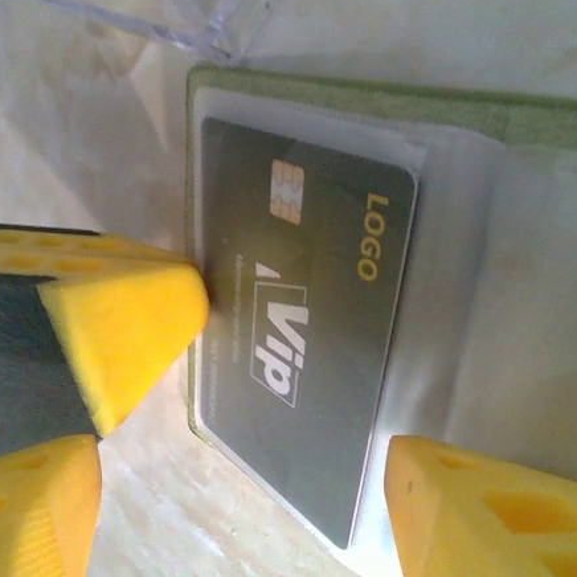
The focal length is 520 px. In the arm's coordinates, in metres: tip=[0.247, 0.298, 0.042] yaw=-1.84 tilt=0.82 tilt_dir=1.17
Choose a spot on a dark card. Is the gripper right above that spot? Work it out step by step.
Dark card: pixel (301, 326)
Where the gripper would land: (318, 412)
Error right in the picture ≈ -0.005 m
Error up in the picture ≈ 0.017 m
Picture right, in the arm's axes = (cos(yaw), sin(yaw)) = (cos(-1.84), sin(-1.84)) = (-0.266, -0.964)
Picture up, in the arm's axes = (-sin(yaw), cos(yaw)) = (0.964, -0.266)
Move = error right · picture right + error up · picture up = -0.005 · (-0.266, -0.964) + 0.017 · (0.964, -0.266) = (0.018, 0.000) m
New position = tip + move = (0.247, 0.298) + (0.018, 0.000) = (0.265, 0.298) m
Length of the move = √(0.018² + 0.000²) = 0.018 m
Lined up (within 0.02 m)? 0.018 < 0.02, so yes
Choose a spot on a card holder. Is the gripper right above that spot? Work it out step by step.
Card holder: pixel (413, 103)
Where the gripper would land: (318, 412)
Error right in the picture ≈ 0.010 m
Error up in the picture ≈ 0.061 m
Picture right, in the arm's axes = (cos(yaw), sin(yaw)) = (cos(-1.84), sin(-1.84)) = (-0.266, -0.964)
Picture up, in the arm's axes = (-sin(yaw), cos(yaw)) = (0.964, -0.266)
Move = error right · picture right + error up · picture up = 0.010 · (-0.266, -0.964) + 0.061 · (0.964, -0.266) = (0.056, -0.026) m
New position = tip + move = (0.247, 0.298) + (0.056, -0.026) = (0.303, 0.272) m
Length of the move = √(0.056² + (-0.026)²) = 0.062 m
Lined up (within 0.02 m)? 0.062 ≥ 0.02, so no
